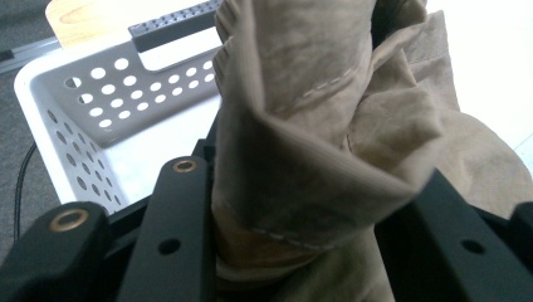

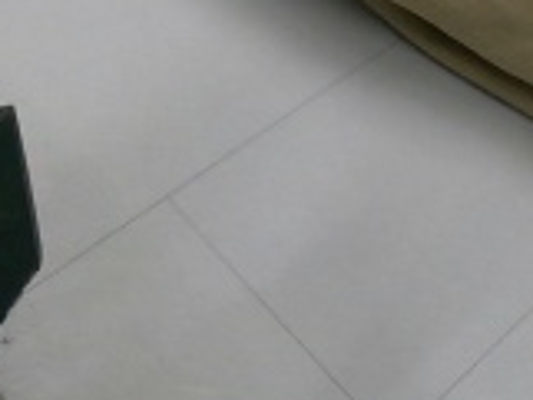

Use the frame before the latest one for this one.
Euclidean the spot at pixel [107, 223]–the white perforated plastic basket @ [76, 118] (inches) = 6.2
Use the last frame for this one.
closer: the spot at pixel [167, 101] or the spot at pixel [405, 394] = spot at pixel [405, 394]
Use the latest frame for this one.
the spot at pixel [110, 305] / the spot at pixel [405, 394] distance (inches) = 3.1
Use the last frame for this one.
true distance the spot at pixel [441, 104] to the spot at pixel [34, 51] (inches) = 5.3
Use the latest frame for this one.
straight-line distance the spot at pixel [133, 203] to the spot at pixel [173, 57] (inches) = 2.2
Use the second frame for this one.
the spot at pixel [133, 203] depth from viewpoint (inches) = 8.2
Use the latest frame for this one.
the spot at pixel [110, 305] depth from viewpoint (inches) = 7.5
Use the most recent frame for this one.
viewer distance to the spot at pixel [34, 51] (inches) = 9.4
